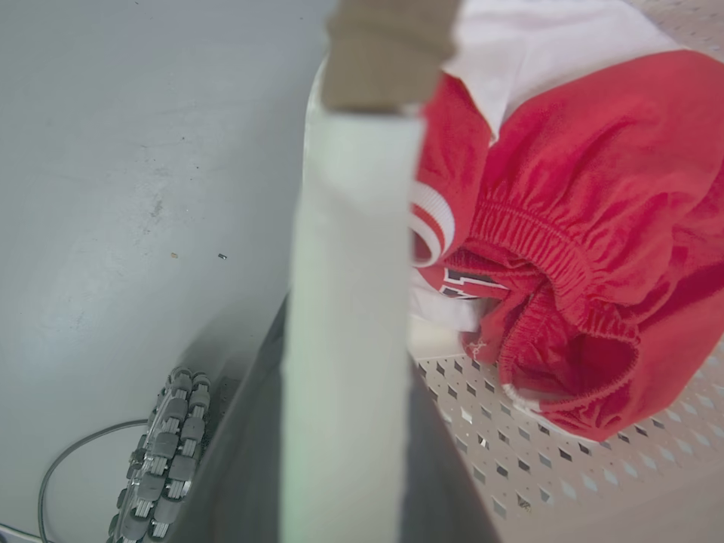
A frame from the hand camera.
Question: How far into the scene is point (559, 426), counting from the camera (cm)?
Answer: 25.5 centimetres

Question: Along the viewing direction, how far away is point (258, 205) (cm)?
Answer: 37.2 centimetres

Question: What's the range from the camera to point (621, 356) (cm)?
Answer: 24.4 centimetres

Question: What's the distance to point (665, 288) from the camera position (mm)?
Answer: 237 millimetres

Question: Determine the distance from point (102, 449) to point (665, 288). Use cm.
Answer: 57.6 centimetres

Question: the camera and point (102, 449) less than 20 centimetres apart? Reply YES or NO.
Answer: NO

